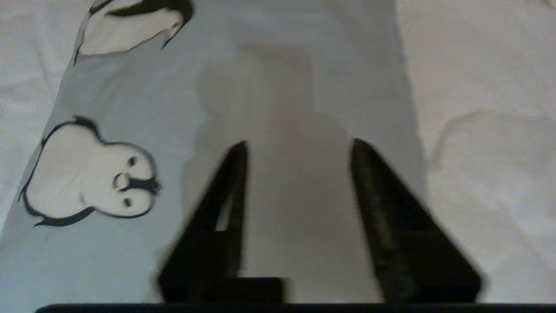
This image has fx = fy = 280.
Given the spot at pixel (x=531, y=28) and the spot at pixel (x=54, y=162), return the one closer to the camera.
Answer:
The spot at pixel (x=54, y=162)
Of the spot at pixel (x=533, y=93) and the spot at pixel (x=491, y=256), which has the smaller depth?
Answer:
The spot at pixel (x=491, y=256)
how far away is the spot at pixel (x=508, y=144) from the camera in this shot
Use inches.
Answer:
13.9 in
